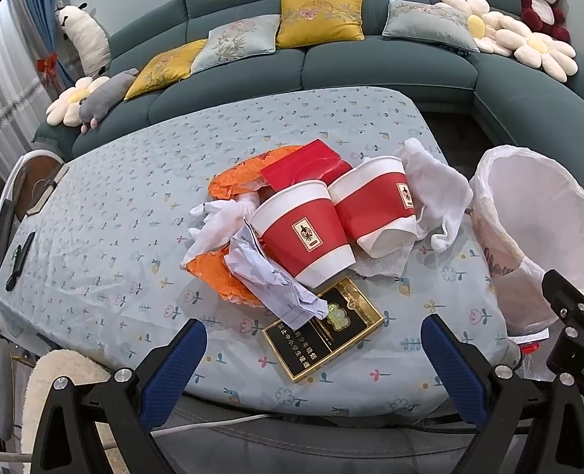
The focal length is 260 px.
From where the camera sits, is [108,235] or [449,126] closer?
[108,235]

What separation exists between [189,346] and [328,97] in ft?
1.789

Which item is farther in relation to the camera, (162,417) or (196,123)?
(196,123)

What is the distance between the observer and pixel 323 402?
0.191 meters

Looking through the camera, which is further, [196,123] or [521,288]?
[196,123]

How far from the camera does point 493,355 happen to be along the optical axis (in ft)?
0.584

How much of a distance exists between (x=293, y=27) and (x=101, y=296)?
3.989ft

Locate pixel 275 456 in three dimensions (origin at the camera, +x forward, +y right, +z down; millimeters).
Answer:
(151, -16, 169)

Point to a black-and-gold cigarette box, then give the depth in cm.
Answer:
[323,333], 21.6 cm

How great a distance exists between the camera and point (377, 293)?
0.239 meters

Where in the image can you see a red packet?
(306, 166)

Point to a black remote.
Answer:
(20, 258)

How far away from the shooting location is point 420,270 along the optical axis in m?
0.239

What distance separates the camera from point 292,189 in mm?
248

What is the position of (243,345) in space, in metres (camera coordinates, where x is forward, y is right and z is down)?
(0.237, -0.048, 0.105)

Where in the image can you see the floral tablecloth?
[118, 228]

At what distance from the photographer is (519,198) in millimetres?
318

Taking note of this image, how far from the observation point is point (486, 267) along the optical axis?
0.713 feet

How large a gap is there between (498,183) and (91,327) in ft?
2.136

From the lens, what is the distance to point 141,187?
0.446 meters

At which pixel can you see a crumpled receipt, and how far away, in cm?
(268,279), 21.2 cm

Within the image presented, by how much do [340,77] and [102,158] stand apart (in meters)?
0.842
